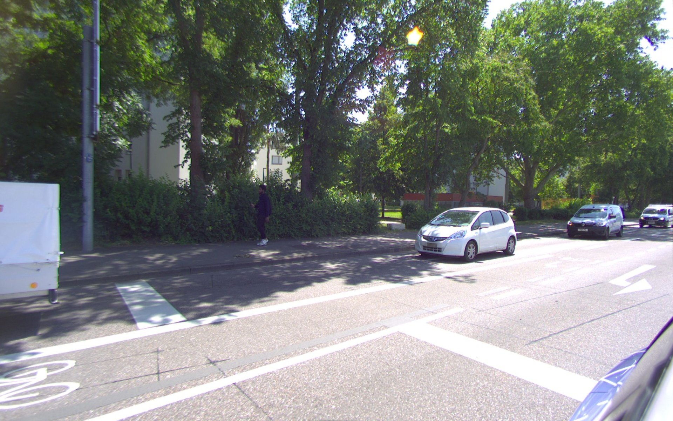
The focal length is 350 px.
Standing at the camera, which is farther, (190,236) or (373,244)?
(373,244)

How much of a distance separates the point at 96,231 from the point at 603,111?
126 feet

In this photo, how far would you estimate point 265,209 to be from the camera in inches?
433

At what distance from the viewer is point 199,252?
908 cm

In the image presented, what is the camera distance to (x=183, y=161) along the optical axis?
1251 cm

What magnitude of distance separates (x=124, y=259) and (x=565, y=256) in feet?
40.1

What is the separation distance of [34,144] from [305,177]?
9.02 meters

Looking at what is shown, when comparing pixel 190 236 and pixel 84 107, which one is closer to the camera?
pixel 84 107

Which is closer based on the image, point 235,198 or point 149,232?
point 149,232

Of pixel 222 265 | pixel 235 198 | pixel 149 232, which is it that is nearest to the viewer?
pixel 222 265

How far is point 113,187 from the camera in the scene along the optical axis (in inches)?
368

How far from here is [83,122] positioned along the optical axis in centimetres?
868

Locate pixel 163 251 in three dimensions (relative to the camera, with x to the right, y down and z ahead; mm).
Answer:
(-4379, 1124, 9061)

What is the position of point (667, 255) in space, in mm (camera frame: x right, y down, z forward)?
(10862, 1525, 11248)

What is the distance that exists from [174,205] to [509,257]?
33.5ft

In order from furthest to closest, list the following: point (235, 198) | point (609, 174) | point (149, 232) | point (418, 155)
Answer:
point (609, 174)
point (418, 155)
point (235, 198)
point (149, 232)

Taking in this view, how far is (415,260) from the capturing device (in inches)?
383

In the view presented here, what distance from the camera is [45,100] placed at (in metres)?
9.07

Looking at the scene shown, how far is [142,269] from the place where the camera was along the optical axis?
23.4 ft

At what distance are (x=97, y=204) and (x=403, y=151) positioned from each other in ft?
50.1

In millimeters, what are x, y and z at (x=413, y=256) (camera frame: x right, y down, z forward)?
(2457, 1450, 10449)

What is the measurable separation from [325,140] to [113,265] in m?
9.42

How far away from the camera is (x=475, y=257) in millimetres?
9844
